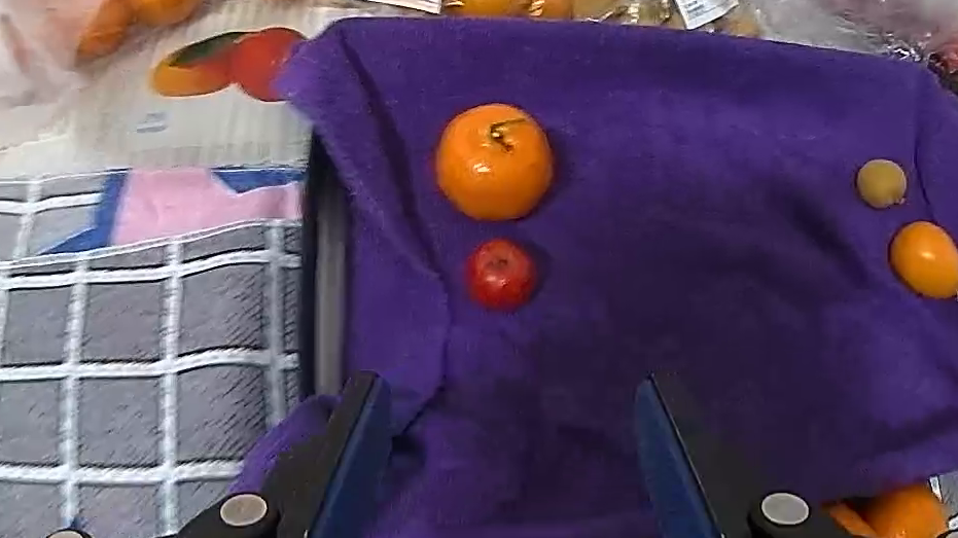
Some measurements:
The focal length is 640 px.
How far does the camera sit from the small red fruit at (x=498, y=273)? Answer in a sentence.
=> It's roughly 21.5cm from the lens.
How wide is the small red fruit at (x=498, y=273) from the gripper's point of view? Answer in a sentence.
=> That'd be about 2.4cm.
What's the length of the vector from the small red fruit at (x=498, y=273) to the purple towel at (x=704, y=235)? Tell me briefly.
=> ~9.3cm
